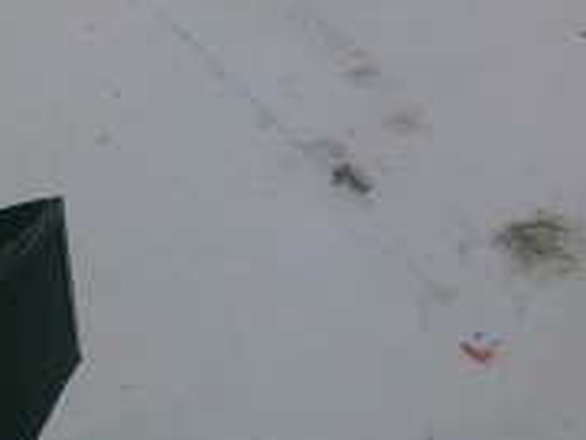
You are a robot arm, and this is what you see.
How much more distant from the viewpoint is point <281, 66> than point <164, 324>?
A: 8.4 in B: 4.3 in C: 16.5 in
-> B: 4.3 in
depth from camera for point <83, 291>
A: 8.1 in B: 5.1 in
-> A: 8.1 in
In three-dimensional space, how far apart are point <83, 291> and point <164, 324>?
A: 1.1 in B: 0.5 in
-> A: 1.1 in
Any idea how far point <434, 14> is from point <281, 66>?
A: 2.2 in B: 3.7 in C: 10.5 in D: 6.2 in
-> B: 3.7 in
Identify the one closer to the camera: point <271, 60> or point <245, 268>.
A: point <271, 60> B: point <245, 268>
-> B: point <245, 268>
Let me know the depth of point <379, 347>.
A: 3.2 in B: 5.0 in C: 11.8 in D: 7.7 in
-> D: 7.7 in
